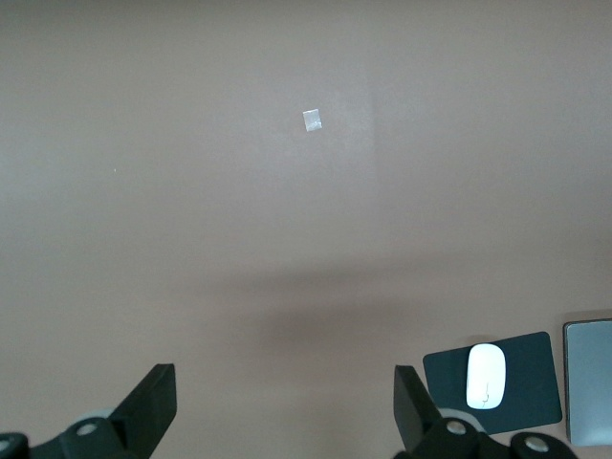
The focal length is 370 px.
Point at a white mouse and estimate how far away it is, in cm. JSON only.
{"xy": [487, 376], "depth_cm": 58.3}
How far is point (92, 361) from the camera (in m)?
0.647
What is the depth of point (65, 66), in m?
0.567
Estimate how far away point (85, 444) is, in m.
0.098
